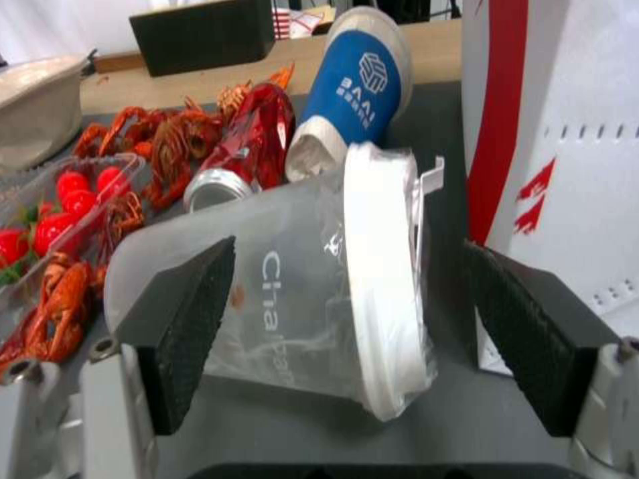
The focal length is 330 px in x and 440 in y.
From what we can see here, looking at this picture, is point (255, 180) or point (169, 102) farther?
point (169, 102)

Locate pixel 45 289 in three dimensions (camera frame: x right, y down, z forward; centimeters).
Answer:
(-17.7, 2.4, 20.8)

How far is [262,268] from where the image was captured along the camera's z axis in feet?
0.448

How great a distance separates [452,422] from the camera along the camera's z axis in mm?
150

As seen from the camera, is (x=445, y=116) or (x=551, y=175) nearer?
(x=551, y=175)

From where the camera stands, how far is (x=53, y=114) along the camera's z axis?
0.410 meters

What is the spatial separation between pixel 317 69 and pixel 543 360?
1.580 feet

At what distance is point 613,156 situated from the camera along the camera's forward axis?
9.9 centimetres

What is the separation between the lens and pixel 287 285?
0.131 m

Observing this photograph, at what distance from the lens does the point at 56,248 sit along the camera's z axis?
232 millimetres

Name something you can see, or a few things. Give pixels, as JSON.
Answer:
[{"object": "clear plastic cup", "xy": [319, 280]}]

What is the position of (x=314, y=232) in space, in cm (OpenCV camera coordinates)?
(-0.2, -0.2, 12.9)

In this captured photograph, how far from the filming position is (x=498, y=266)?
0.107 m

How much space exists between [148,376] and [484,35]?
18.6 centimetres

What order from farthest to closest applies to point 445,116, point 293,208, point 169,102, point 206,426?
point 169,102 > point 445,116 > point 206,426 > point 293,208

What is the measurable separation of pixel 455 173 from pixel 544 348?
0.673 feet

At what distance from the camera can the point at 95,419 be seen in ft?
0.208

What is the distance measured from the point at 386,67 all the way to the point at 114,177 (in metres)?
0.251
